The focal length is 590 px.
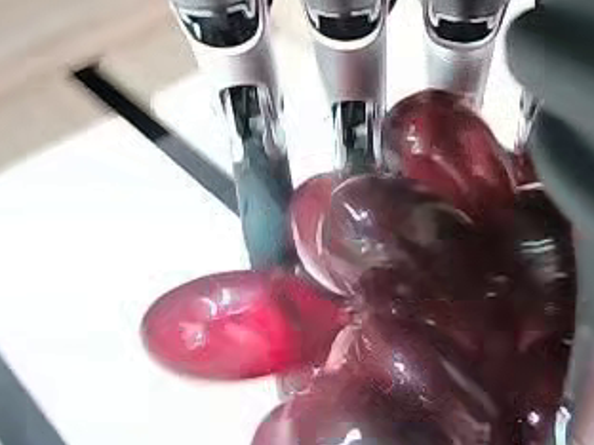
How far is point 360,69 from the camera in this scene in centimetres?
13.2

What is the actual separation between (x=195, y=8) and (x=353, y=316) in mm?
56

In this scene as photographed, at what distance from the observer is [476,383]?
3.31 inches

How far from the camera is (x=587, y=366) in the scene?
0.074 m

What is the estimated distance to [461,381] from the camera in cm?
8.3

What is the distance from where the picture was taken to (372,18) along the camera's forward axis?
0.124 m

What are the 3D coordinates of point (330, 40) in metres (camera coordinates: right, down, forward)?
(0.007, -0.035, 0.125)

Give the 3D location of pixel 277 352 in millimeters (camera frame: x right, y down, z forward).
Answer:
(-4, 26, 116)

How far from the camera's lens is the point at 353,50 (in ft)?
0.418

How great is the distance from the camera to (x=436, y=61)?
136 millimetres

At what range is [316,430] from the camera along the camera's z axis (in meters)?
0.077

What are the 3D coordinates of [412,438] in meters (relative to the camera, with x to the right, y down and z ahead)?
(0.015, 0.029, 0.074)

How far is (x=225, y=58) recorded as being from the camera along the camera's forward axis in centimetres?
11.8
